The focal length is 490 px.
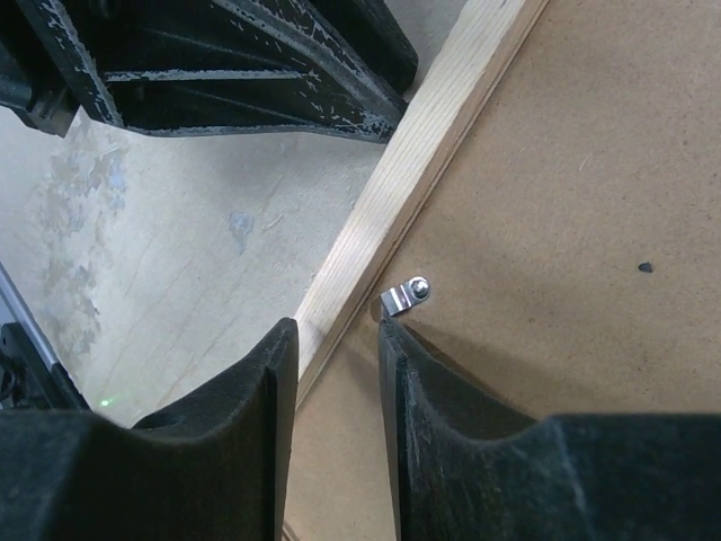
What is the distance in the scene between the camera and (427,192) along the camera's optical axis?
142mm

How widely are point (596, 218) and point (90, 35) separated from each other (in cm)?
12.7

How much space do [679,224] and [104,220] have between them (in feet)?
0.914

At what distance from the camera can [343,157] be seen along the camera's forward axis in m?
0.173

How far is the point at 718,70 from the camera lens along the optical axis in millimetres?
106

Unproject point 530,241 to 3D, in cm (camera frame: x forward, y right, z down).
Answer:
(13.1, 4.5, -0.8)

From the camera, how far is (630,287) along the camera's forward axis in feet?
0.389

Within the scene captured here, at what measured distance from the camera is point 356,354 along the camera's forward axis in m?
0.166

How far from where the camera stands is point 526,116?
130 millimetres

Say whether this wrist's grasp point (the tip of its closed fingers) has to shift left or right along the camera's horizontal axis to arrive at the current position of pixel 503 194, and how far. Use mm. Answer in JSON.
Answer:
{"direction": "right", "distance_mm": 45}

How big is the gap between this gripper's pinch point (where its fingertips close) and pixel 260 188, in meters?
0.079

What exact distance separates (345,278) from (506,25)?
8.0 cm

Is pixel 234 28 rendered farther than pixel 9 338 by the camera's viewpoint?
No

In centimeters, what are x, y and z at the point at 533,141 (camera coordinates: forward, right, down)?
(13.0, 4.5, -3.4)

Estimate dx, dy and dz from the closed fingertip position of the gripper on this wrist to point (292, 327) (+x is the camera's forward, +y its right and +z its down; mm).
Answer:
(-15, -12, -2)

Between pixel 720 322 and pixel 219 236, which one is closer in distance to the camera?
pixel 720 322

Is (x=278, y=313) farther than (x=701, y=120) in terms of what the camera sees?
Yes

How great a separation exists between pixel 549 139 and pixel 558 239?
26mm

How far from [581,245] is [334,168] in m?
0.088

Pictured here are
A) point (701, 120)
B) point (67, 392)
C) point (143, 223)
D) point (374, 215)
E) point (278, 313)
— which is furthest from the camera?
point (67, 392)

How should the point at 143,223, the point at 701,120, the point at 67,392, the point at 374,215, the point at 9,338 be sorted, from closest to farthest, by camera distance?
the point at 701,120
the point at 374,215
the point at 143,223
the point at 67,392
the point at 9,338

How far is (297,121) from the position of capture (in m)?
0.144

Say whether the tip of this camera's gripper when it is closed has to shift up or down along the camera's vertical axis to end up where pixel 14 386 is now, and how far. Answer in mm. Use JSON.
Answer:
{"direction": "down", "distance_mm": 66}

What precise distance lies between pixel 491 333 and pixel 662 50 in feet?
0.256

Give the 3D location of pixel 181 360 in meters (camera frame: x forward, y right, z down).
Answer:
(0.242, -0.090, 0.045)

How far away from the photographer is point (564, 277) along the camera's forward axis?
127mm

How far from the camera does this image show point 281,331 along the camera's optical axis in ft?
0.416
